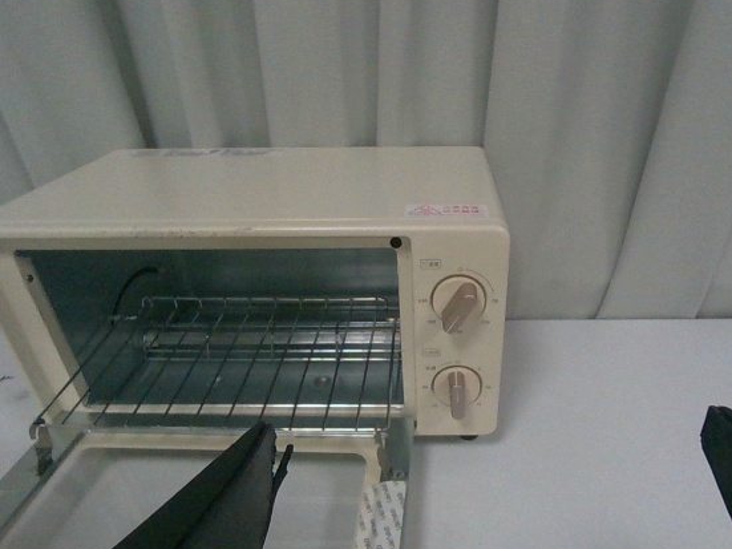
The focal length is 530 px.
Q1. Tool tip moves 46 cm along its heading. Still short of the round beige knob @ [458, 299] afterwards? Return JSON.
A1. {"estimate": false}

